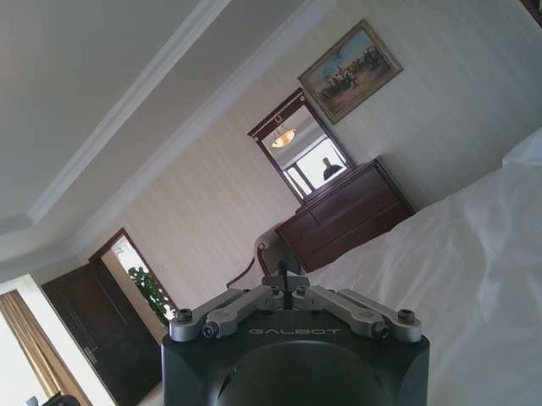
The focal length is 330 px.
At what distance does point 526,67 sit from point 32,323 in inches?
245.13

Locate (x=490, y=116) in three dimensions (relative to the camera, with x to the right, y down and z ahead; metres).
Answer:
(1.943, -0.784, 2.864)

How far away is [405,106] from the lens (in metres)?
3.088

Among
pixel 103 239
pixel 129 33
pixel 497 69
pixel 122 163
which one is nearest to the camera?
pixel 129 33

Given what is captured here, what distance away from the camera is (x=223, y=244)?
13.360 feet

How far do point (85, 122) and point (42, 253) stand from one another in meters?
2.583

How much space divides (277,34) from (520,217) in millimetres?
3167

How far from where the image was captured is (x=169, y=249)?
437.7 cm

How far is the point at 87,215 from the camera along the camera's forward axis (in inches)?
173.54

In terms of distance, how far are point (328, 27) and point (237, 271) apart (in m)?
2.856

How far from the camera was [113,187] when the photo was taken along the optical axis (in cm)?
414.7

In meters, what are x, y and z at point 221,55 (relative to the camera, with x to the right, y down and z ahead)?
(-0.428, -1.408, 3.079)

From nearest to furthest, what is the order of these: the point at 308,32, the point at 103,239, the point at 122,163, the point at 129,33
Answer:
1. the point at 129,33
2. the point at 308,32
3. the point at 122,163
4. the point at 103,239

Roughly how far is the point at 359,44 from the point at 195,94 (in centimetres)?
168.1

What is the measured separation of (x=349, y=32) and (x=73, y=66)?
2.385 m

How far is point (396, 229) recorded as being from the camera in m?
1.369

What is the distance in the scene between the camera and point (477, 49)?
9.209ft

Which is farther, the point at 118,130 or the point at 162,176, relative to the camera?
the point at 162,176

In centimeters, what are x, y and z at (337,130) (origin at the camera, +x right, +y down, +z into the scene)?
(70.6, -76.2, 334.6)

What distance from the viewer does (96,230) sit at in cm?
472.6

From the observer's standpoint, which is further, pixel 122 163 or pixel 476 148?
pixel 122 163

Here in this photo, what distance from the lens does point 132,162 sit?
12.752 feet

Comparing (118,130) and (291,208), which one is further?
(291,208)
